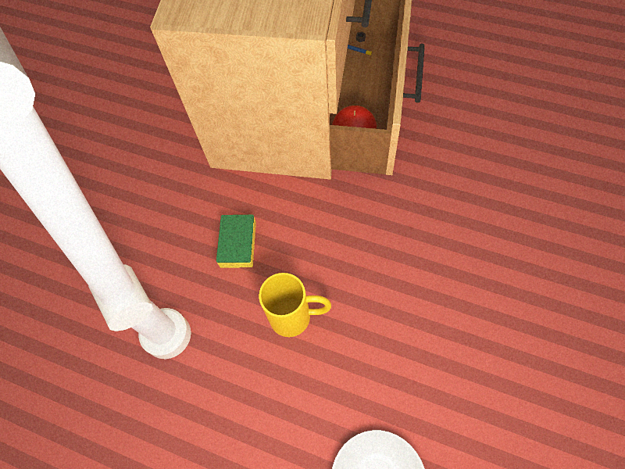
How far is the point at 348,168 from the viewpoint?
0.932 metres

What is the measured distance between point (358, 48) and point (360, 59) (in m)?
0.025

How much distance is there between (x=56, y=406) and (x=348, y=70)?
818 mm

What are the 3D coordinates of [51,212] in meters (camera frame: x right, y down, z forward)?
(-0.229, -0.019, 0.438)

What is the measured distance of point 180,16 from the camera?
2.236 feet

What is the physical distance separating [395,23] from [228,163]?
46.9 centimetres

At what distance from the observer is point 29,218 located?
94.5cm

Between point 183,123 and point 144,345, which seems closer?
point 144,345

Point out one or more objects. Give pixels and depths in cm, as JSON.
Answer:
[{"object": "mug", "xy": [285, 301], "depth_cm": 84.1}, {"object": "sponge", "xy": [236, 241], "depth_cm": 86.8}]

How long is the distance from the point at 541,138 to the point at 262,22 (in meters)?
0.592

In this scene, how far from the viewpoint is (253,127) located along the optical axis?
2.742 ft

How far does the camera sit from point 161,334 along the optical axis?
29.79 inches

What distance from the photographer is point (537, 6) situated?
111.1 centimetres

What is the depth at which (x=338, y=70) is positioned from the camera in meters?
0.751

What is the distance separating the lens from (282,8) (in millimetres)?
677

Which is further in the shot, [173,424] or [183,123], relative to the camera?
[183,123]

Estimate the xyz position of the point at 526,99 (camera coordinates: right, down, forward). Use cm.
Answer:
(42.7, -26.9, 100.1)

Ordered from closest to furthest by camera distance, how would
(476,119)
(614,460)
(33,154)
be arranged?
(33,154) < (614,460) < (476,119)
